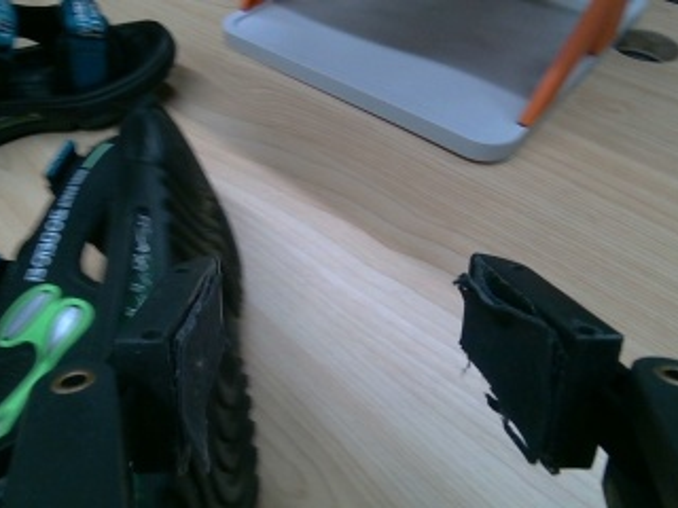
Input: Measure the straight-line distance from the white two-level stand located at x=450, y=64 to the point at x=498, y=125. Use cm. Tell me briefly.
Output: It comes to 7.2 centimetres.
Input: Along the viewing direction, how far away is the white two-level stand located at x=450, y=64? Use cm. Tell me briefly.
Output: I'd estimate 32.1 centimetres.
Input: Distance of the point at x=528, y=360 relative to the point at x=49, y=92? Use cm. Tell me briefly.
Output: Looks like 30.2 centimetres.
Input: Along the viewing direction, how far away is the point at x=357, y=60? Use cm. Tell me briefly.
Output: About 32.4 centimetres.
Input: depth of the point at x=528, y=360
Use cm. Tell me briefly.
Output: Around 8.0 centimetres.
